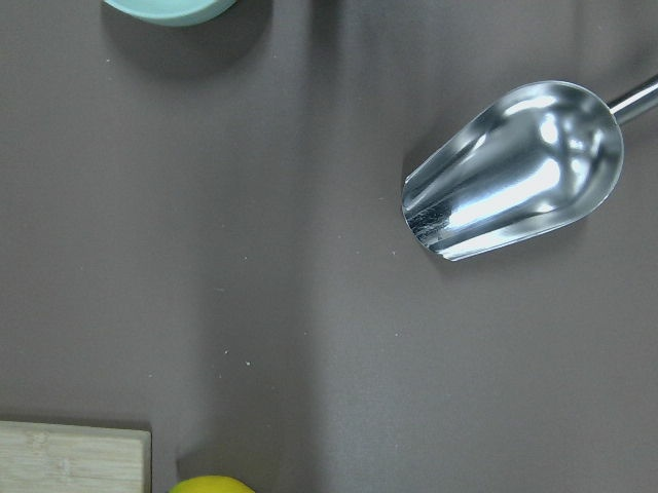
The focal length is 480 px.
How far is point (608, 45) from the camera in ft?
1.14

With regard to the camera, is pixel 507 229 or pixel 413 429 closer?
pixel 507 229

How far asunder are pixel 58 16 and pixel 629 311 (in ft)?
1.62

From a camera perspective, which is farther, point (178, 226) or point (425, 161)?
point (178, 226)

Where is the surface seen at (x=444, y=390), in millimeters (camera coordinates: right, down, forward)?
(87, 112, 363)

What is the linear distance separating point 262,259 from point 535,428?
0.24 metres

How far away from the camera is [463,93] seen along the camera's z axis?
35.6cm

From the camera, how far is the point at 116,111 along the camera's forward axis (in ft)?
1.22

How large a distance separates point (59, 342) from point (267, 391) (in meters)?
0.17

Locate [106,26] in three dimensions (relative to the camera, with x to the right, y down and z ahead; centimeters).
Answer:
(-17.5, -17.1, 37.1)

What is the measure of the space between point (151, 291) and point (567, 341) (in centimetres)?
32.1

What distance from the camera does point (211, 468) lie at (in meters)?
0.38

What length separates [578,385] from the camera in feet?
1.17

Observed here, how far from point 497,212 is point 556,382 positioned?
0.457 ft

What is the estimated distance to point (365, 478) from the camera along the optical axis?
0.37 metres

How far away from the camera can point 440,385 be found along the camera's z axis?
0.36m

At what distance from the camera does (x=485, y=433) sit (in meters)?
0.36

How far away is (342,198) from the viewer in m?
0.36

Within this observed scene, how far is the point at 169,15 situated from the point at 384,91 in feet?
0.52

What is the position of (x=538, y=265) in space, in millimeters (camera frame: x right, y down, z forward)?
(156, 15, 356)
